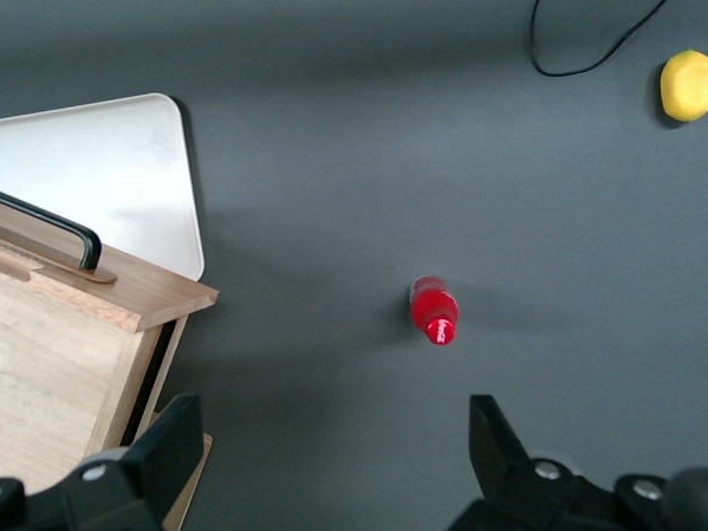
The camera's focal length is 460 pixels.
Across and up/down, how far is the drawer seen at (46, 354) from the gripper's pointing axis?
Left 0.30 metres, then down 0.09 metres

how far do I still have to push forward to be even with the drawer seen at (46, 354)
Roughly 0.28 metres

